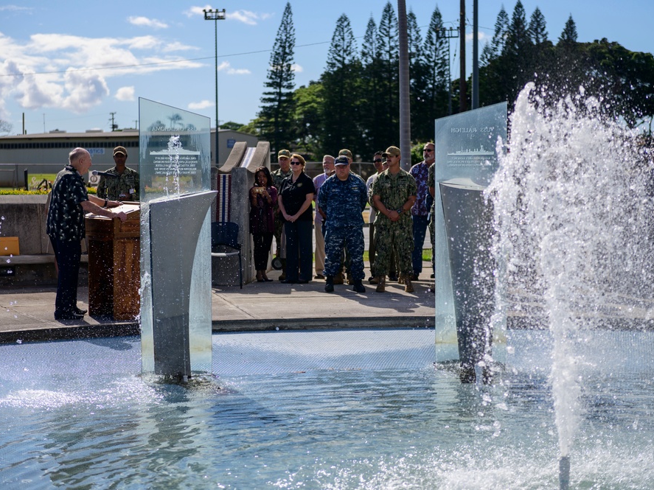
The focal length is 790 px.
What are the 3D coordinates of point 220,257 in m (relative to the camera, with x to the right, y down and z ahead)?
(-1.43, 0.17, 10.61)

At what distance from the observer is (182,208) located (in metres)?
6.08

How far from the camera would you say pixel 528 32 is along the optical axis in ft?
205

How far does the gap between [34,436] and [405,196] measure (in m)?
6.51

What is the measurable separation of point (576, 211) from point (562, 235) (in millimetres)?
3525

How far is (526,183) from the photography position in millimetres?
6536

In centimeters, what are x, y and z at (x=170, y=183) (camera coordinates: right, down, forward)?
(-121, -48, 608)

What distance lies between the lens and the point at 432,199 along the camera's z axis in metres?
11.0

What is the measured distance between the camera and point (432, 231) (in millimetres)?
10661

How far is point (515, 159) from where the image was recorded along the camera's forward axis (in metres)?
6.10

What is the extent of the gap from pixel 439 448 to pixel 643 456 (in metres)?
1.17

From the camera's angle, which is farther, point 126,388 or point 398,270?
point 398,270

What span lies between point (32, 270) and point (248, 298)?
3205 mm

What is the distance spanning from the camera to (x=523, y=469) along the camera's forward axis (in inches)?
169

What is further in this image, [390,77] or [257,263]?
[390,77]

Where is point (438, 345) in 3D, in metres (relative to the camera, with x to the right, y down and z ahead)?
(0.96, 0.87, 6.74)

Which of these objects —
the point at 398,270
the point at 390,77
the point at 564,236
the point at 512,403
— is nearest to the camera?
the point at 512,403

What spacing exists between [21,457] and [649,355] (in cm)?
540

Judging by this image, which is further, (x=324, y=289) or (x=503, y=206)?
(x=324, y=289)

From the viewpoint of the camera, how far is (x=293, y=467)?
432cm

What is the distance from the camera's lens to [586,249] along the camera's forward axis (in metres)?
14.0

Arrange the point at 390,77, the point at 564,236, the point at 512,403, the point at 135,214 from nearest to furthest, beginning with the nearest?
the point at 512,403
the point at 135,214
the point at 564,236
the point at 390,77

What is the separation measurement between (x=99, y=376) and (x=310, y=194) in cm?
552
